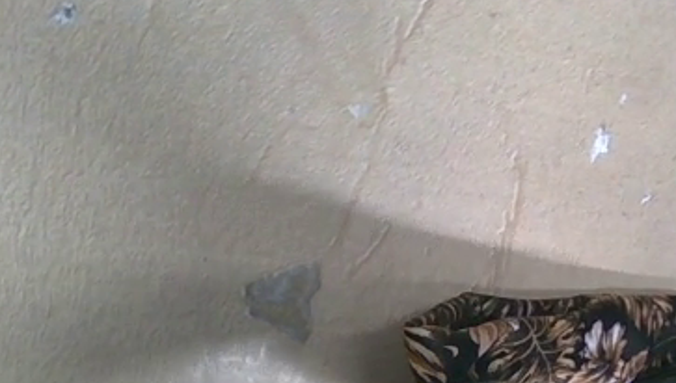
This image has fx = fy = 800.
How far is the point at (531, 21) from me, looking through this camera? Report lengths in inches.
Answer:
~7.0 in
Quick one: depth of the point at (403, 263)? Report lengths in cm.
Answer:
~17.7 cm
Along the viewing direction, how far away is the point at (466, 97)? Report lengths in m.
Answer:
~0.175 m
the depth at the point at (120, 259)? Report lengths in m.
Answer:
~0.156 m
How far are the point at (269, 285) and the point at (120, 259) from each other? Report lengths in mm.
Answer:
~29 mm
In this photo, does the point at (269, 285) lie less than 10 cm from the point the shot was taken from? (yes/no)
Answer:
No
